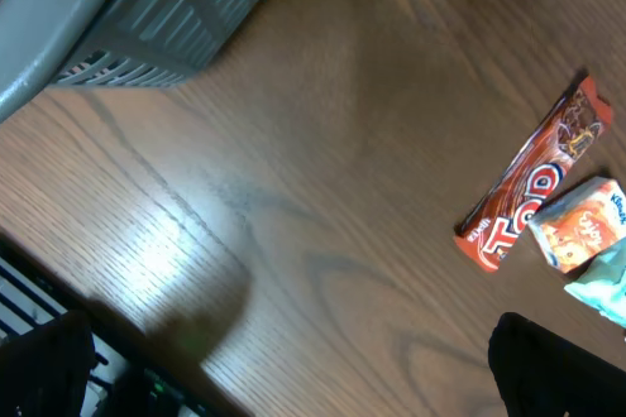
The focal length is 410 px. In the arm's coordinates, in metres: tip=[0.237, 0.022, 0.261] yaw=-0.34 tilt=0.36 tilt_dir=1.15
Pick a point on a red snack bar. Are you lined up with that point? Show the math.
Red snack bar: at (578, 120)
Where the gripper would land: (280, 197)
Error right in the image ≈ 0.245 m
Error up in the image ≈ 0.067 m
Image right, in the arm's axes = (cos(yaw), sin(yaw)) = (cos(-0.34), sin(-0.34)) = (0.943, -0.333)
Image up, in the arm's axes = (-sin(yaw), cos(yaw)) = (0.333, 0.943)
Move = error right × image right + error up × image up = 0.245 × (0.943, -0.333) + 0.067 × (0.333, 0.943) = (0.253, -0.018) m
Target = tip + move = (0.237, 0.022) + (0.253, -0.018) = (0.490, 0.004) m
Distance to move = √(0.253² + (-0.018)²) = 0.254 m
Lined up (within 0.02 m)? 0.254 ≥ 0.02, so no
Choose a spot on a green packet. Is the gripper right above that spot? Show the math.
Green packet: at (622, 284)
Where the gripper would land: (280, 197)
Error right in the image ≈ 0.284 m
Error up in the image ≈ -0.067 m
Image right, in the arm's axes = (cos(yaw), sin(yaw)) = (cos(-0.34), sin(-0.34)) = (0.943, -0.333)
Image up, in the arm's axes = (-sin(yaw), cos(yaw)) = (0.333, 0.943)
Move = error right × image right + error up × image up = 0.284 × (0.943, -0.333) + (-0.067) × (0.333, 0.943) = (0.246, -0.158) m
Target = tip + move = (0.237, 0.022) + (0.246, -0.158) = (0.483, -0.136) m
Distance to move = √(0.246² + (-0.158)²) = 0.292 m
Lined up (within 0.02 m)? 0.292 ≥ 0.02, so no
